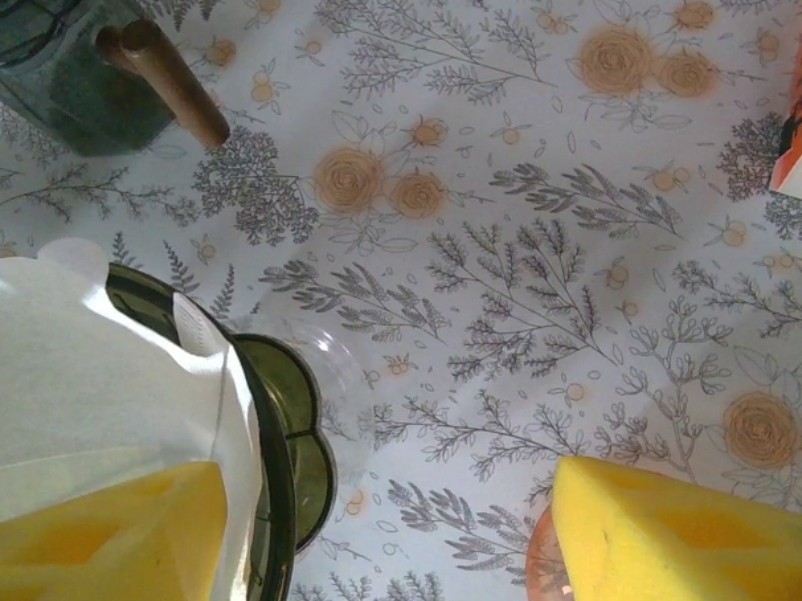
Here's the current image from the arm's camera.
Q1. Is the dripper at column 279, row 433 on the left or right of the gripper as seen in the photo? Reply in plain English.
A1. Confirmed: left.

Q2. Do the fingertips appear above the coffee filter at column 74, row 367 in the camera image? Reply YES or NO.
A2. NO.

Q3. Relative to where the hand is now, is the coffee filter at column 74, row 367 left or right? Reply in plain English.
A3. Left, as far as I can tell.

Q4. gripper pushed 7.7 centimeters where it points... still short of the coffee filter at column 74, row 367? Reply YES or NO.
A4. NO

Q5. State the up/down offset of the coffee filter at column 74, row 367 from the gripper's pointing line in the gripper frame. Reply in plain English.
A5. Just 0.5 centimeters up.

